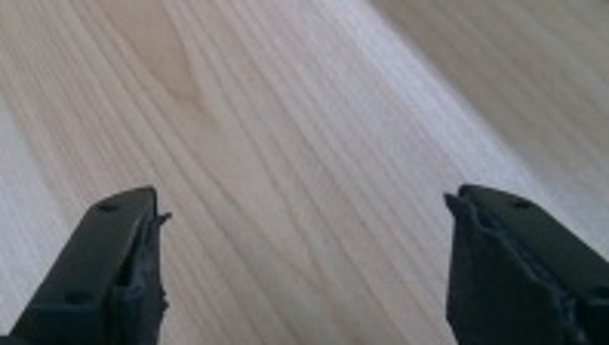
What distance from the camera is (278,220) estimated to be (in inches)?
5.56

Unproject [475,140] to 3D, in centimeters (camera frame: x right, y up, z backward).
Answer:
(3.6, 0.7, -14.7)

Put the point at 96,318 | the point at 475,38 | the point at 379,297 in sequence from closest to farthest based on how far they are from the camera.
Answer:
1. the point at 96,318
2. the point at 379,297
3. the point at 475,38

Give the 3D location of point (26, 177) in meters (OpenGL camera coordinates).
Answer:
(-0.064, -0.001, -0.148)

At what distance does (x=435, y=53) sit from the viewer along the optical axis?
15.6cm

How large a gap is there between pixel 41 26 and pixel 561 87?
0.125m

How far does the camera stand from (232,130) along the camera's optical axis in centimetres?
15.1

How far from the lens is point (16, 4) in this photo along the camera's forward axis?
17.0cm

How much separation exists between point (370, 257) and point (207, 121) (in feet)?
0.158

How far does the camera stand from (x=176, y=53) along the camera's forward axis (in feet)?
0.525

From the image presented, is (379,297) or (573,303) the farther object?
(379,297)

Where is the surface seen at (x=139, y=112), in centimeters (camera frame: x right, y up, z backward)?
(-3.9, 1.4, -15.4)

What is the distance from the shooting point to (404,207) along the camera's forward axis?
14.1 cm

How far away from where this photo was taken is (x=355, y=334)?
0.131m

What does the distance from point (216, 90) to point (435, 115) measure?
0.050 m

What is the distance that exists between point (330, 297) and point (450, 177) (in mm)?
36

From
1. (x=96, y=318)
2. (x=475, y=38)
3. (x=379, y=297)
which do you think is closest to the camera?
(x=96, y=318)

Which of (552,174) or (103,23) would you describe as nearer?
(552,174)

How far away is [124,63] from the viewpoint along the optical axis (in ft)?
0.524

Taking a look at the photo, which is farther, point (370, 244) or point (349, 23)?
point (349, 23)

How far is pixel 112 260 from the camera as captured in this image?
0.251ft

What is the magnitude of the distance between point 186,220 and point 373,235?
40 mm

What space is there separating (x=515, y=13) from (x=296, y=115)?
56 millimetres
